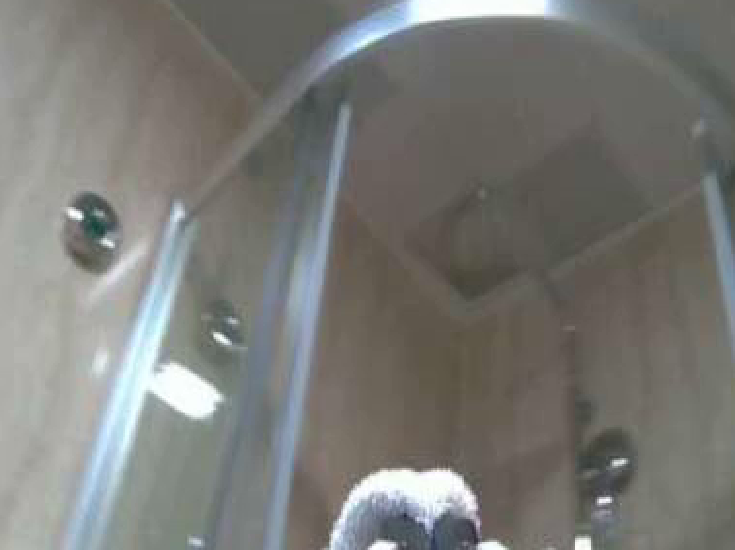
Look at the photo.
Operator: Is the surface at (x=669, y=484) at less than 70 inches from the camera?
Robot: yes
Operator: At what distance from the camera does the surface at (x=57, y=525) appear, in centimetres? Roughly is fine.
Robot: 97 centimetres
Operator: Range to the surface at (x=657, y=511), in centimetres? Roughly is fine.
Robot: 119 centimetres
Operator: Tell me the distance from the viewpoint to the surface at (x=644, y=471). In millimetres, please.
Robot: 1249 millimetres
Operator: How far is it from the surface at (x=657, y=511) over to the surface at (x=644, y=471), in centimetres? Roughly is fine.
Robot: 8 centimetres
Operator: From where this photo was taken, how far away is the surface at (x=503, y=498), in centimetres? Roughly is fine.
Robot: 145 centimetres
